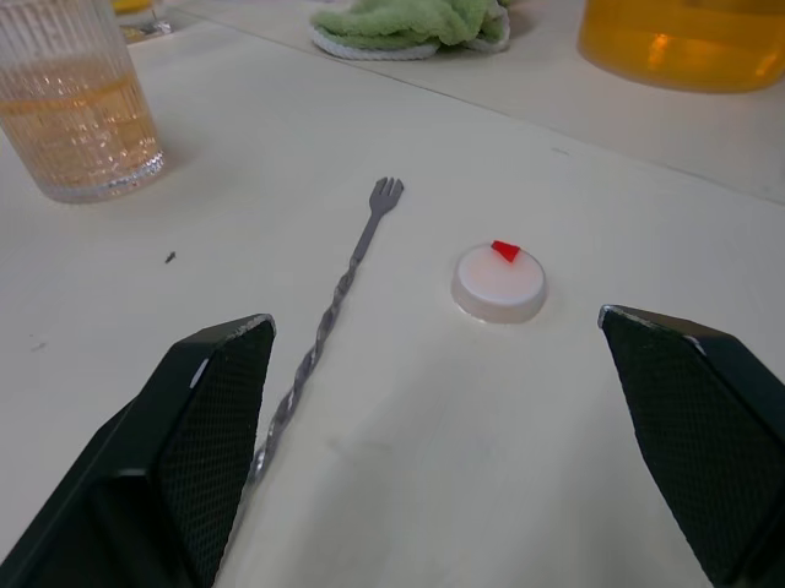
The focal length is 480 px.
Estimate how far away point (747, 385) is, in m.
0.065
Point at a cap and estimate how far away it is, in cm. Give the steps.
Location: (497, 281)
Endpoints: (457, 266), (545, 300)
Size in pixels = √((545 - 457)² + (300 - 266)²) = 94 px
Physical size ≈ 3.8 cm
Distance = focal length × physical size / size in pixels = 480 × 3.8 / 94 = 19.4 cm
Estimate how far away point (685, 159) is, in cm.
27.9
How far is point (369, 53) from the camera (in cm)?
38.7
